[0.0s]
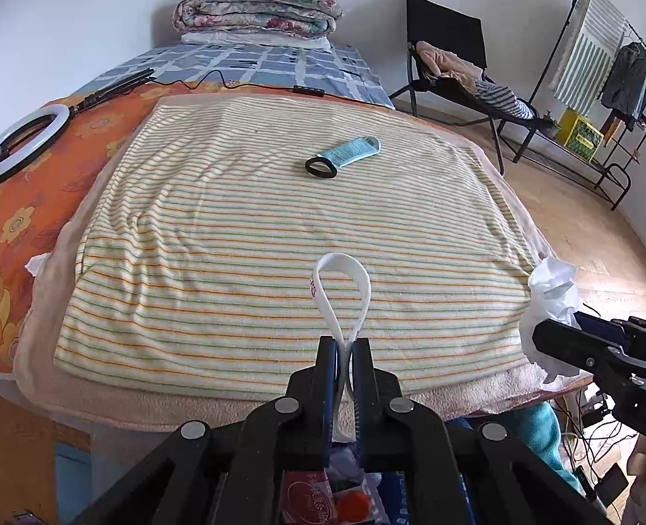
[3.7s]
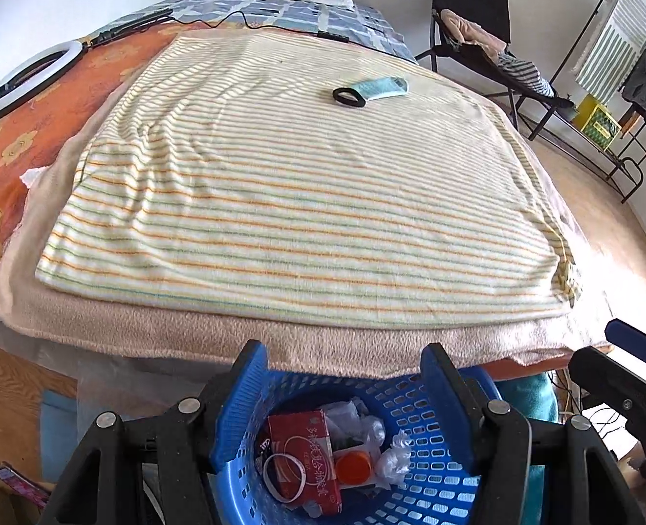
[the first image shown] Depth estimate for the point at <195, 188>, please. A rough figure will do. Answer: Roughly 11 inches.
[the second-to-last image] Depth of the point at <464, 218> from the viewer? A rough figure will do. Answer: Roughly 14 inches.
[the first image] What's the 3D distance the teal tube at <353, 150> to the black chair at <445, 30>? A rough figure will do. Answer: Roughly 60 inches.
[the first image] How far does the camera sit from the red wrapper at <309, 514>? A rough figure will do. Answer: Roughly 12 inches.
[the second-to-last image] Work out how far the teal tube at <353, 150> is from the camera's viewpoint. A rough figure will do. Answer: Roughly 15 inches.
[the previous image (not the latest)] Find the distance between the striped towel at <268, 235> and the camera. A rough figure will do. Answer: Roughly 11 inches.
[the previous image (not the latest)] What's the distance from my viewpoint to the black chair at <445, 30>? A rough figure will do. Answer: Roughly 47 inches.
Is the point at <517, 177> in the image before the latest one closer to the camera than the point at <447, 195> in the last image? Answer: No.
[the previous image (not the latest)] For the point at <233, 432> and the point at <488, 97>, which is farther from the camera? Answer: The point at <488, 97>.
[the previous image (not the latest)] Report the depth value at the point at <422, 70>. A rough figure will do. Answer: Roughly 40 inches.
